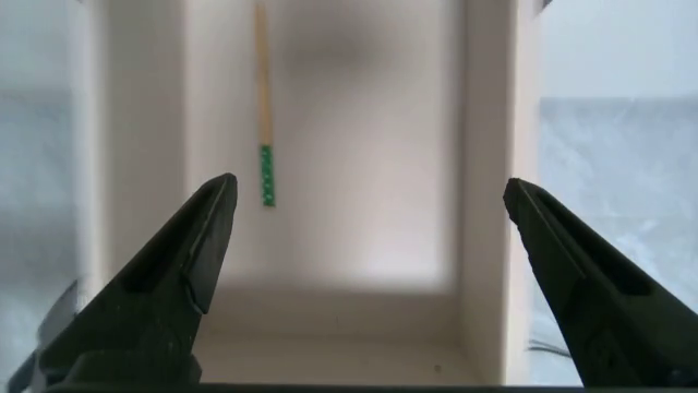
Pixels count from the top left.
**Question:** Depth-wise, which is further back, pixel 374,191 or pixel 506,258?
**Answer:** pixel 374,191

**Question:** Estimate the real-world distance between pixel 447,306 and pixel 506,258.
**Answer:** About 0.146 metres apart.

**Question:** I need to know: is pixel 414,223 over 0.24 metres from the camera?
**Answer:** yes

**Question:** Find the depth of pixel 370,56.
**Answer:** Somewhere near 0.404 metres.

**Question:** Is pixel 447,306 more than 0.2 metres from where the picture was taken?
**Answer:** yes

**Question:** What's the spatial distance between pixel 414,223 and pixel 340,312?
**Answer:** It comes to 0.136 metres.

